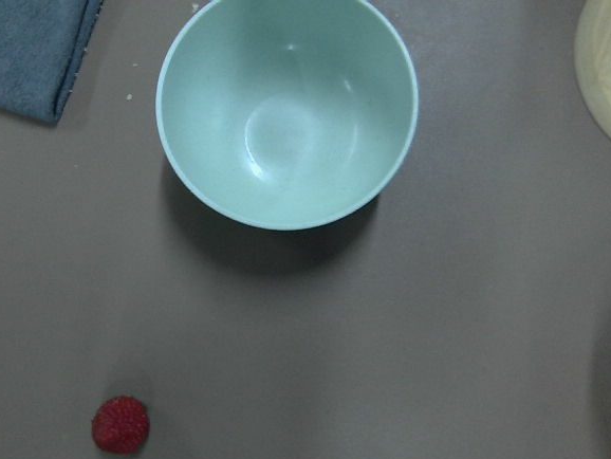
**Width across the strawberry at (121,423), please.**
Approx. 1.2 inches

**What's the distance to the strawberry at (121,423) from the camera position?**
Approx. 10.7 inches

